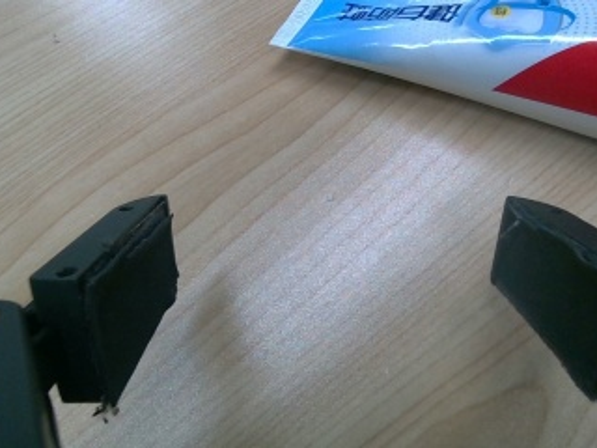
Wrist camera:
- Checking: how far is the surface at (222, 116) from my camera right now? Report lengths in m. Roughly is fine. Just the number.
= 0.15
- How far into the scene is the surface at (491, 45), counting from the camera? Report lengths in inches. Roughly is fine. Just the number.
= 5
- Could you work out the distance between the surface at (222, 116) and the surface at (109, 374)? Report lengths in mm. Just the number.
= 100
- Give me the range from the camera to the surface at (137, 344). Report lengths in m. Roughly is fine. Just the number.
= 0.08
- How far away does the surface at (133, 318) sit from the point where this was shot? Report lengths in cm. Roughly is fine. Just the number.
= 8
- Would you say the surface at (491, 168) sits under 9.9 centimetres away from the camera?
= No
